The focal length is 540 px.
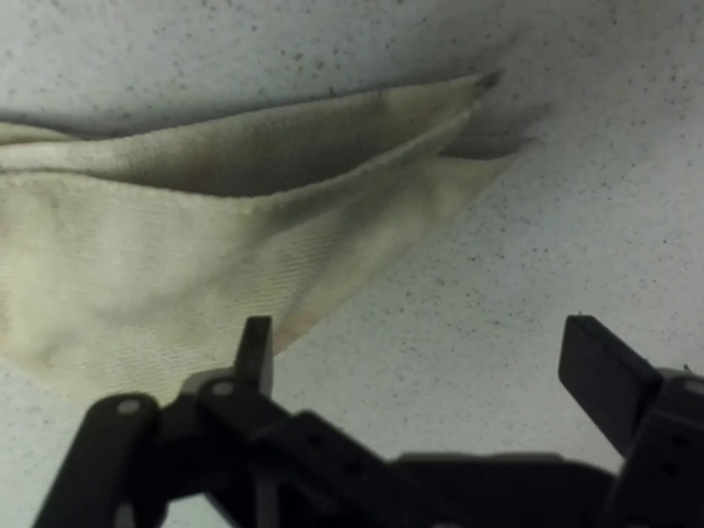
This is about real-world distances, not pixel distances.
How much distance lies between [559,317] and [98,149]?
8.80 inches

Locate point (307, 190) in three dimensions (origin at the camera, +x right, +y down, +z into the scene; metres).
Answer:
(-0.013, -0.022, 0.158)

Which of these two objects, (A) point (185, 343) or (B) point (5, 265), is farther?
(A) point (185, 343)

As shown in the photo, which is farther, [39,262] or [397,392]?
[397,392]

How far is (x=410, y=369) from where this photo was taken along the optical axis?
0.273 m

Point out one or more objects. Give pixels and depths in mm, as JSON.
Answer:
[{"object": "cream-white cloth", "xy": [133, 257], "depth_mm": 172}]

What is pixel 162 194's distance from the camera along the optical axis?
15.4cm

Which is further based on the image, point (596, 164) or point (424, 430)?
point (424, 430)

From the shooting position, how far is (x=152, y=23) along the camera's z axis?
6.60 inches

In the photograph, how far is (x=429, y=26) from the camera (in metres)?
0.189

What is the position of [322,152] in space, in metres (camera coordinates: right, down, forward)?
(-0.011, -0.041, 0.196)

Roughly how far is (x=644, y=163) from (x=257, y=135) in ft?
0.545

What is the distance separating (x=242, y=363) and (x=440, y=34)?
0.135 meters

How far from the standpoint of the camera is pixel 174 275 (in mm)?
177

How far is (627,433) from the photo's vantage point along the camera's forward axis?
0.440ft

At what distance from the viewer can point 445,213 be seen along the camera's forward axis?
217 millimetres

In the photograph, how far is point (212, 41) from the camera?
0.174 meters

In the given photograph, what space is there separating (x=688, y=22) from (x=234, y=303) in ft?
0.658
